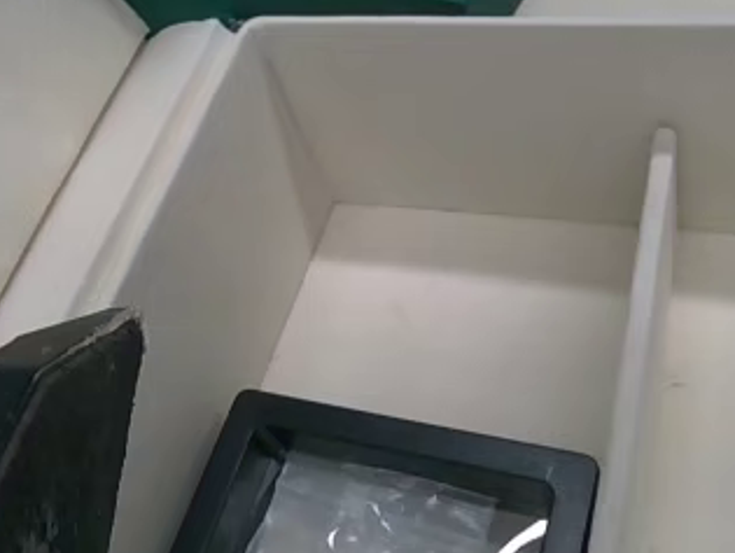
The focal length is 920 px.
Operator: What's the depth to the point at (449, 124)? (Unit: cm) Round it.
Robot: The depth is 18 centimeters.
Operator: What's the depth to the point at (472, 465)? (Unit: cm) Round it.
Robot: The depth is 16 centimeters.
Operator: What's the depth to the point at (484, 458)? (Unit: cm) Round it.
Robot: The depth is 16 centimeters.
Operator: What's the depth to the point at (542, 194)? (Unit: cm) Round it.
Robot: The depth is 19 centimeters.
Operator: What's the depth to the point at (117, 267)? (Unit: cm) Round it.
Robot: The depth is 16 centimeters.
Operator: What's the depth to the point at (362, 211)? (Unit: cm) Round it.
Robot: The depth is 21 centimeters.
